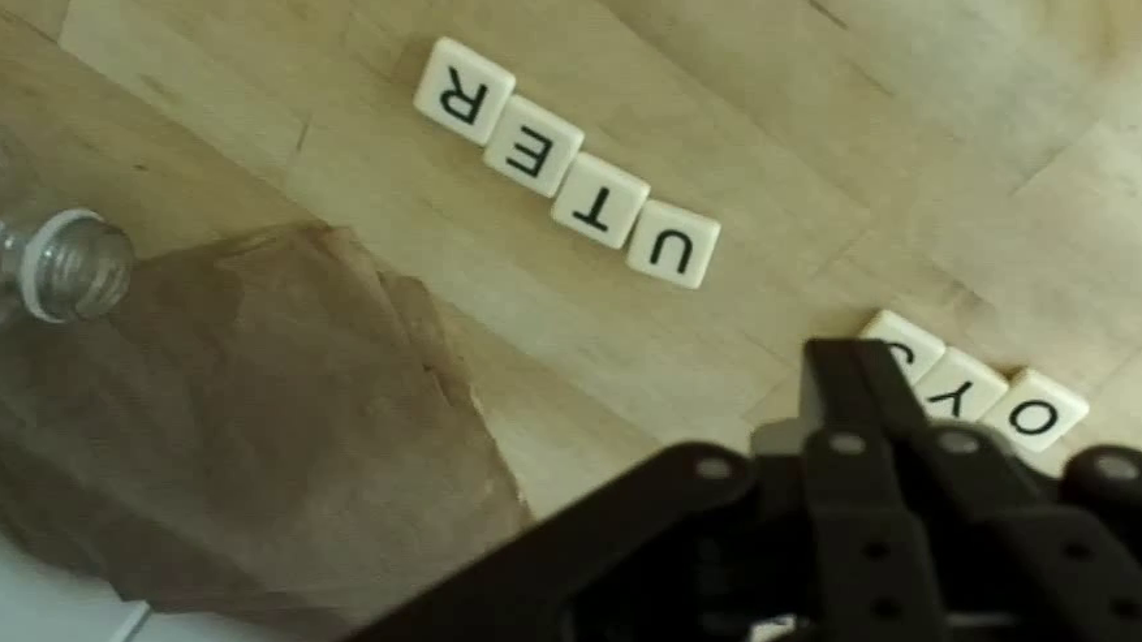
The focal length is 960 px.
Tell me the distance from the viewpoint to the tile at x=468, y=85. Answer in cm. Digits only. 21.1
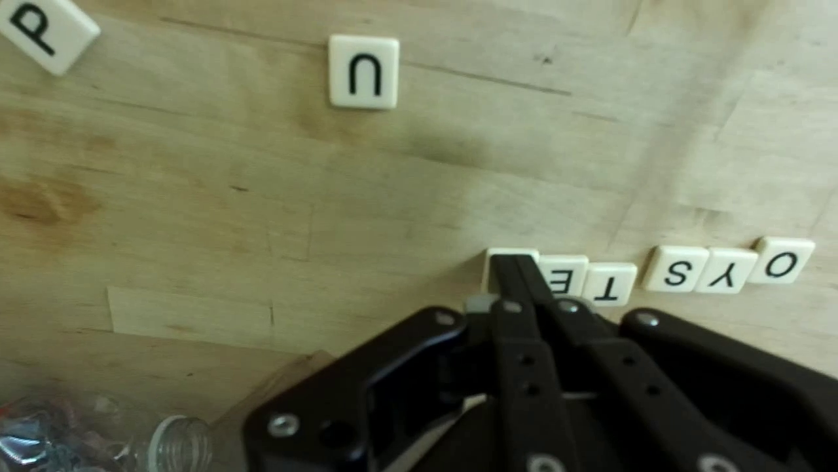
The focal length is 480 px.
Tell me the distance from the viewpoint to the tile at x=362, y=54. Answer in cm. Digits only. 13.1
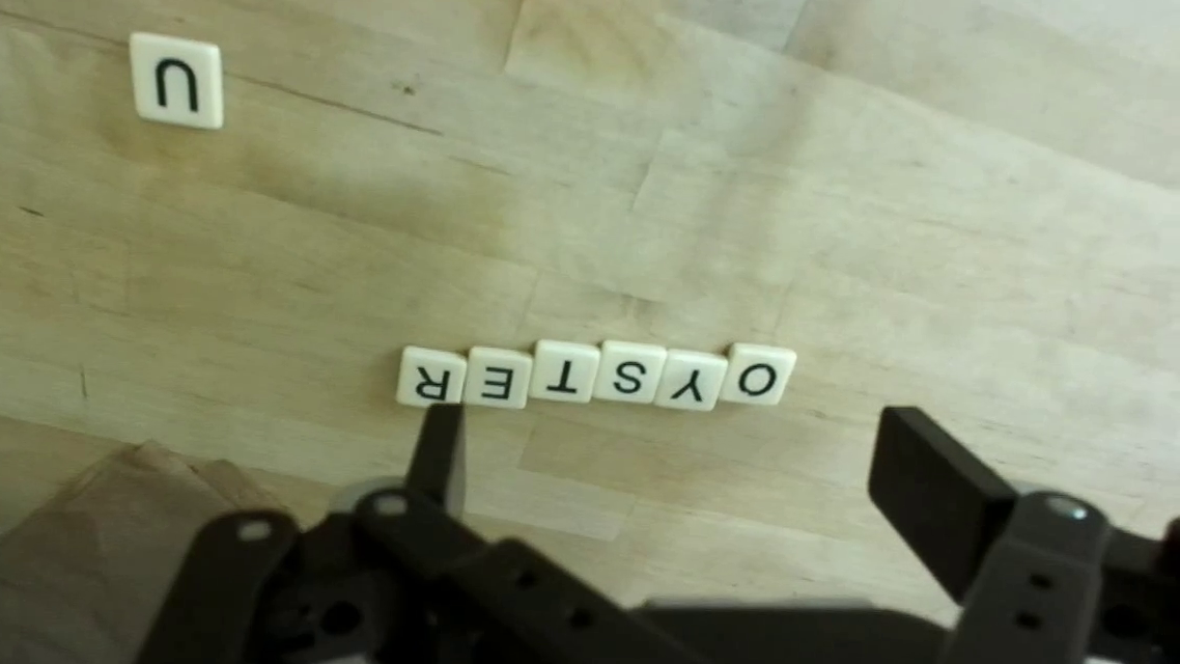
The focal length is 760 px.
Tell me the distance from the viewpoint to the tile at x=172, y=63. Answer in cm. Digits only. 17.1
